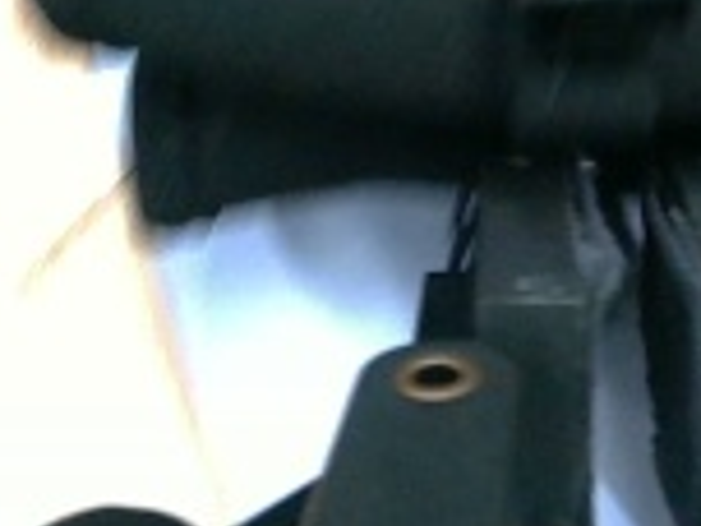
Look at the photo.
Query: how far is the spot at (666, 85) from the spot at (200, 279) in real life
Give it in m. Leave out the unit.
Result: 0.062
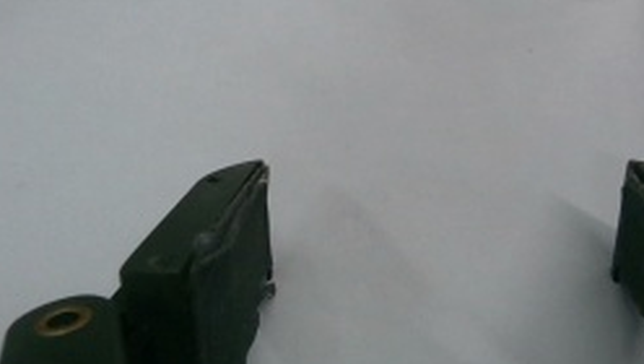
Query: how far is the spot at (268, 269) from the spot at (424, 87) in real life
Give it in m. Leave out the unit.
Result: 0.054
